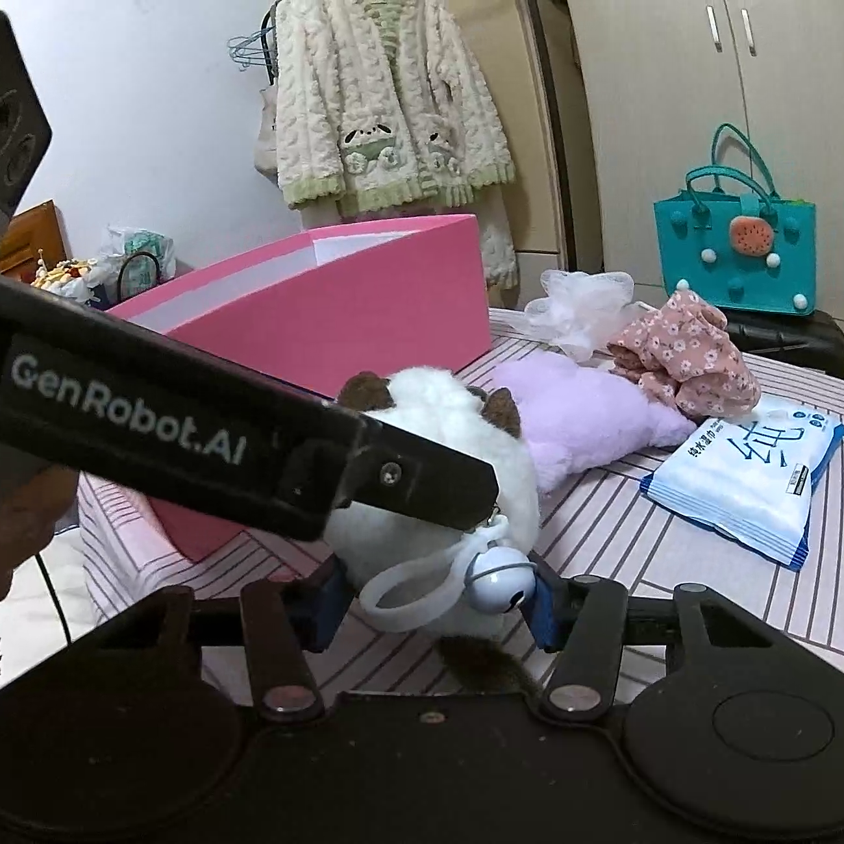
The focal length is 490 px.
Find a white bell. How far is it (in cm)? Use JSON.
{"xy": [498, 584], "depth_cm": 11.3}
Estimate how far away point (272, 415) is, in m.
0.063
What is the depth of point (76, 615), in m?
0.500
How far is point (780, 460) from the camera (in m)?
0.188
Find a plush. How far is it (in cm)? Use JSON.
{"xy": [456, 415], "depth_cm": 13.9}
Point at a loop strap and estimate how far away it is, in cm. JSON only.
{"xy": [398, 591], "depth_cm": 12.0}
